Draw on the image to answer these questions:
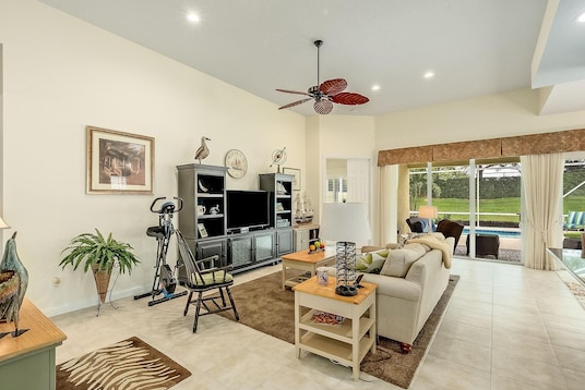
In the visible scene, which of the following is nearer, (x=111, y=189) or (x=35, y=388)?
(x=35, y=388)

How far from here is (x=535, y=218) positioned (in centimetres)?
519

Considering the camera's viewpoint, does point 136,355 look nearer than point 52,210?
Yes

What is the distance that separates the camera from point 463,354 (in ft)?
7.84

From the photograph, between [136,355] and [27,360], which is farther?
[136,355]

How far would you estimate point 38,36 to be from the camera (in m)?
2.97

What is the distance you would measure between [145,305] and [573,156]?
716 cm

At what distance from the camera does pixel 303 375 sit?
6.82ft

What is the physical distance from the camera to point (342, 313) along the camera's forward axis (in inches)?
82.1

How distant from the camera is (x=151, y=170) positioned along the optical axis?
3.92 meters

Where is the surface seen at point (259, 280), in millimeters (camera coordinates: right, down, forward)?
(-527, 1341, 4368)

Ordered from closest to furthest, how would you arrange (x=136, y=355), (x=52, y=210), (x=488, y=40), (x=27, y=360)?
(x=27, y=360) < (x=136, y=355) < (x=52, y=210) < (x=488, y=40)

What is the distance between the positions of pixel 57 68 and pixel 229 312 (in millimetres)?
3332

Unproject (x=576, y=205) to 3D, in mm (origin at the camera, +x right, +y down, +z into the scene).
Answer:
(5043, 188, 5081)

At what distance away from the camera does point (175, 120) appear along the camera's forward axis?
423 centimetres

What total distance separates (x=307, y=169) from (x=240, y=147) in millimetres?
2059

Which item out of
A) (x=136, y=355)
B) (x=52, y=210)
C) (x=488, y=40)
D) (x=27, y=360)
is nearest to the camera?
(x=27, y=360)

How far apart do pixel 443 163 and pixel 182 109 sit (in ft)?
17.8

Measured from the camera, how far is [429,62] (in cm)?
425

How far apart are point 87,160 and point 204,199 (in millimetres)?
1655

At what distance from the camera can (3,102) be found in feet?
9.02

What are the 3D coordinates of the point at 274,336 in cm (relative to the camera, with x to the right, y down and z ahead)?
(-18, 135, 265)

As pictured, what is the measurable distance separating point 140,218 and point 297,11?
10.6 ft
